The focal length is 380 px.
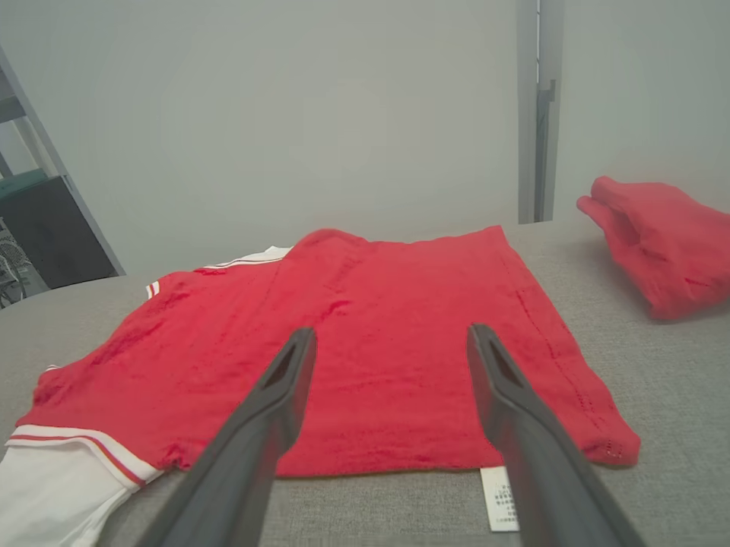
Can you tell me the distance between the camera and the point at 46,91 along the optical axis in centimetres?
77.8

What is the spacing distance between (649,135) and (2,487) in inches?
36.27

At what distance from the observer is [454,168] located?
2.368ft

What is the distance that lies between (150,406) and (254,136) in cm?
60.4

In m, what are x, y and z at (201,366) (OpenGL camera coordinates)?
(-0.130, -0.075, -0.302)

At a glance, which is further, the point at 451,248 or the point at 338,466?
the point at 451,248

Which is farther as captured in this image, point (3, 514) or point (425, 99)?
point (425, 99)

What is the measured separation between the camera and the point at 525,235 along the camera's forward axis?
16.76 inches

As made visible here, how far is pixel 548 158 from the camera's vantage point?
2.256ft

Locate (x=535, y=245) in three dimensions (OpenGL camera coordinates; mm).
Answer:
(182, 30, -397)

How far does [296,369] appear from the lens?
8.8cm

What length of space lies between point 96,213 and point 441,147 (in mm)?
783

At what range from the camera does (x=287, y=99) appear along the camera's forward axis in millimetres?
714

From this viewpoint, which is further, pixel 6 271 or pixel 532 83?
pixel 6 271

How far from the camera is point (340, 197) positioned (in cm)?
78.4

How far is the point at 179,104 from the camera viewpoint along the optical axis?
75.0 cm

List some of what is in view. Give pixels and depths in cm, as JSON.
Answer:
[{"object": "garment", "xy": [356, 304], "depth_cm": 33.9}]

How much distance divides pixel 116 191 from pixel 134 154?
10.9 cm
